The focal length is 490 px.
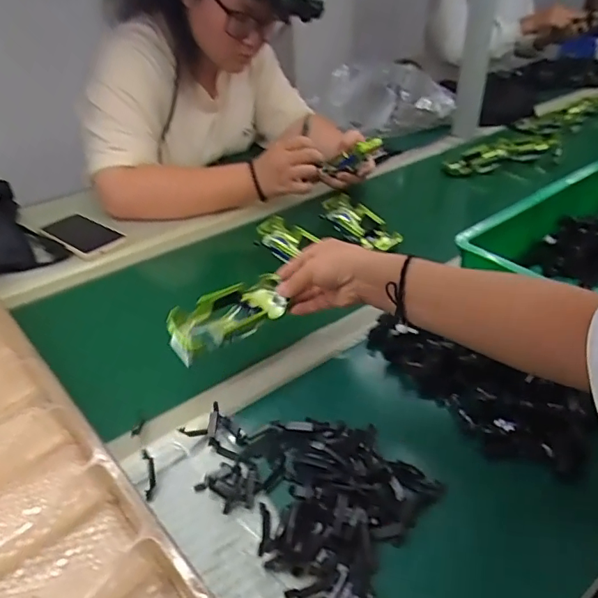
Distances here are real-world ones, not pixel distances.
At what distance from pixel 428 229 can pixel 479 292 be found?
790 mm

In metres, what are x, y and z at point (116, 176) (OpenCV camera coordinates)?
(-0.299, -0.200, 0.802)

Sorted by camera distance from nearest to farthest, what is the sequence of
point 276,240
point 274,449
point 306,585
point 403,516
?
point 306,585 < point 403,516 < point 274,449 < point 276,240

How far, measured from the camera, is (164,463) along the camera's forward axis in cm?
44.6

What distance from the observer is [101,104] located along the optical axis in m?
0.794

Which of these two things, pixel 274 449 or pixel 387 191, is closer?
pixel 274 449

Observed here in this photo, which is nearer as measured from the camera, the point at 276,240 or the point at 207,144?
the point at 276,240

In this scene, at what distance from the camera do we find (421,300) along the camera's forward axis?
1.438 feet

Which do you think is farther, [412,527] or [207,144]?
[207,144]

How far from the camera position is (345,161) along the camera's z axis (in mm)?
774

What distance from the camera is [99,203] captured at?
0.845 m

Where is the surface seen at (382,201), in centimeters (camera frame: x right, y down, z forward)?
(18.9, -22.0, 110.5)

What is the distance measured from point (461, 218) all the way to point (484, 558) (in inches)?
34.66

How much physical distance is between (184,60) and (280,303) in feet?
1.977

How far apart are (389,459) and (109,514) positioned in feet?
0.779

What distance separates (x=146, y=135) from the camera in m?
0.836

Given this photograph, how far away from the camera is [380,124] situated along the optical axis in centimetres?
121.8

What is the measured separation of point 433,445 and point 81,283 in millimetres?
494

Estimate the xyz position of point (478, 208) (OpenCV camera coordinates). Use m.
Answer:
(0.402, -0.204, 1.099)

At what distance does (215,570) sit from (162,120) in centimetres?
76.0

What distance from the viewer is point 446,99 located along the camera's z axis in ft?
3.898

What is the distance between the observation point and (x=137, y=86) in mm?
828

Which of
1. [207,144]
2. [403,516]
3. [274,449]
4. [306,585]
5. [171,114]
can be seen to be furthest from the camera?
[207,144]
